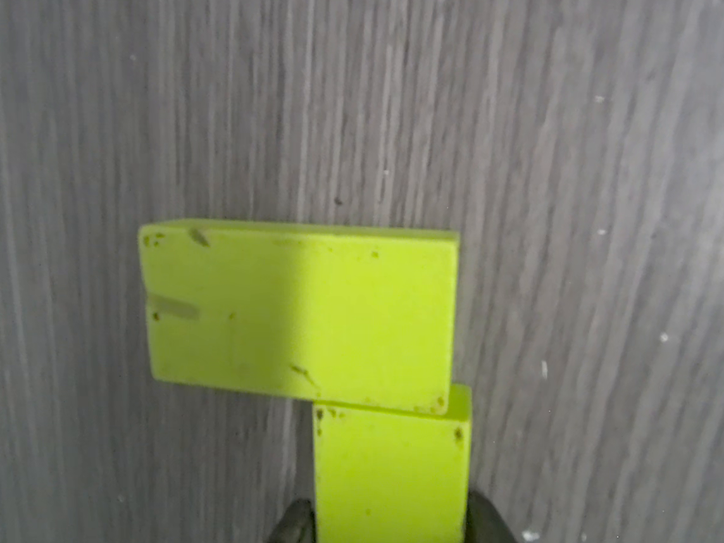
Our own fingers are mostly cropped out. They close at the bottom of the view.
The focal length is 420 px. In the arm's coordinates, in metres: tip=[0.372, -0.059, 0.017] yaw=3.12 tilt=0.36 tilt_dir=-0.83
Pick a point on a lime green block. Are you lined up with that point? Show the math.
Lime green block: at (388, 460)
Where the gripper would land: (384, 525)
Gap right in the picture ≈ 0.005 m
Gap up in the picture ≈ 0.023 m
Picture right, in the arm's axes = (cos(yaw), sin(yaw)) = (cos(3.12), sin(3.12)) = (-1.000, 0.022)
Picture up, in the arm's axes = (-sin(yaw), cos(yaw)) = (-0.022, -1.000)
Move = gap right * picture right + gap up * picture up = 0.005 * (-1.000, 0.022) + 0.023 * (-0.022, -1.000) = (-0.006, -0.023) m
Goal = tip + move = (0.372, -0.059) + (-0.006, -0.023) = (0.366, -0.082) m
Distance to move = sqrt((-0.006)^2 + (-0.023)^2) = 0.024 m
Lined up (within 0.02 m)? 0.024 >= 0.02, so no
